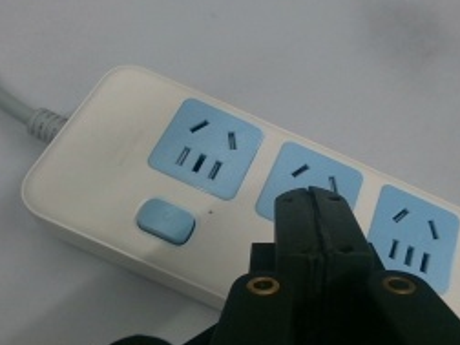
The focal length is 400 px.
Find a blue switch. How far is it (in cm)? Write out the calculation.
Pixel: (163, 219)
Edge pixels: (140, 208), (191, 233)
Size in pixels = sqrt((191 - 140)^2 + (233 - 208)^2) = 57 px
True size: about 1.9 cm
Distance = focal length * true size / size in pixels = 400 * 1.9 / 57 = 13.3 cm
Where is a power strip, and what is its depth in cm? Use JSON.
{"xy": [161, 174], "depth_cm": 14.1}
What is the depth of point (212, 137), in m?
0.150
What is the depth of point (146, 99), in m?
0.152
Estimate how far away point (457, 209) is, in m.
0.158
